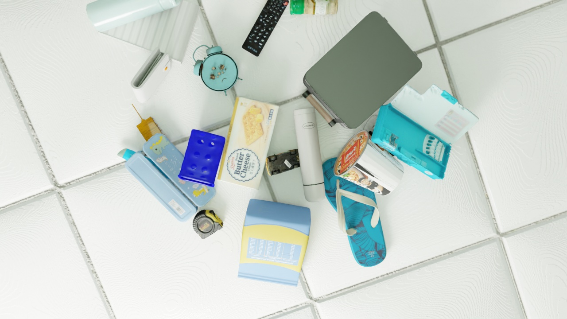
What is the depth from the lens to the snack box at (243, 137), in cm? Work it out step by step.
Edges: (258, 101), (237, 184)
Real size across the view ≈ 20.7 cm
Apparent size = √((258 - 237)² + (184 - 101)²) = 86 px
Focal length ≈ 410 px
Distance from the camera = focal length × real size / apparent size = 410 × 20.7 / 86 = 98.7 cm
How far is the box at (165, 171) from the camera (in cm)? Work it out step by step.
Edges: (124, 148), (190, 218)
Real size across the view ≈ 23.4 cm
Apparent size = √((190 - 124)² + (218 - 148)²) = 96 px
Distance from the camera = focal length × real size / apparent size = 410 × 23.4 / 96 = 99.9 cm
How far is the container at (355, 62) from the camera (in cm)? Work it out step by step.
Edges: (319, 113), (401, 37)
Real size across the view ≈ 25.2 cm
Apparent size = √((401 - 319)² + (113 - 37)²) = 112 px
Distance from the camera = focal length × real size / apparent size = 410 × 25.2 / 112 = 92.2 cm
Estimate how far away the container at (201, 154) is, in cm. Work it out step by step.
Edges: (208, 132), (195, 182)
Real size across the view ≈ 12.2 cm
Apparent size = √((208 - 195)² + (182 - 132)²) = 52 px
Distance from the camera = focal length × real size / apparent size = 410 × 12.2 / 52 = 96.2 cm
